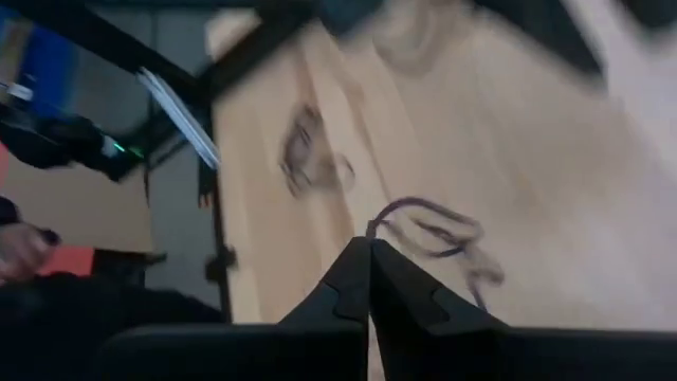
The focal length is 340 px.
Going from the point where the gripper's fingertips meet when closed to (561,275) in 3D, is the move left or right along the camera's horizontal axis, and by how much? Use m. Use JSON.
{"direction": "right", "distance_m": 0.145}

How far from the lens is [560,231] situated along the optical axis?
24.6 cm

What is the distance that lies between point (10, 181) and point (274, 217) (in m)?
2.028

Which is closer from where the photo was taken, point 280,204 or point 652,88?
point 652,88

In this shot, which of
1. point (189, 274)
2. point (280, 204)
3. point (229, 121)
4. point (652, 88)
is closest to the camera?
point (652, 88)

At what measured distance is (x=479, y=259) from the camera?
0.887ft

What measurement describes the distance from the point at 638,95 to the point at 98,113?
3.676 m

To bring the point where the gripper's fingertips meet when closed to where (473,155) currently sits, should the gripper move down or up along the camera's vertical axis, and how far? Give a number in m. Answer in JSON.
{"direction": "up", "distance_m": 0.051}

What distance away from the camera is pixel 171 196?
208.1cm

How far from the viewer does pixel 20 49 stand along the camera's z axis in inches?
115.63

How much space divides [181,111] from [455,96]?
14.84 inches

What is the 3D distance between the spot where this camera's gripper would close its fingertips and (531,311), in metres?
0.195

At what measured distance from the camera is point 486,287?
263 mm

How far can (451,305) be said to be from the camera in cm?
6.5

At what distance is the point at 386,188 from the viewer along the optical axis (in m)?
0.335

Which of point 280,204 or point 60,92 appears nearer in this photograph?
point 280,204

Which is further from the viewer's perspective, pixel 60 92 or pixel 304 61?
pixel 60 92

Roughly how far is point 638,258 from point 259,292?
1.105ft

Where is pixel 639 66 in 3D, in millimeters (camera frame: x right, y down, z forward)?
(218, -92, 247)

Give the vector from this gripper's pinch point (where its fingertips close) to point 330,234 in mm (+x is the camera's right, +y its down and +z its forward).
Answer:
(-20, 25, 247)

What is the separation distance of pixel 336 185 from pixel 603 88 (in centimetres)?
24.3

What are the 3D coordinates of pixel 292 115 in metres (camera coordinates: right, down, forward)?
(-0.060, -0.098, 0.440)

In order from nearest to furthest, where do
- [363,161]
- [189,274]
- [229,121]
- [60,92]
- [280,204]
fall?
[363,161] → [280,204] → [229,121] → [189,274] → [60,92]

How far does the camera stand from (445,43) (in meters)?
0.344

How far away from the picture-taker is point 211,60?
0.553 meters

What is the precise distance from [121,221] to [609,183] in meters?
2.307

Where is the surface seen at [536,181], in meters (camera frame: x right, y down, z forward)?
(0.153, -0.009, 0.264)
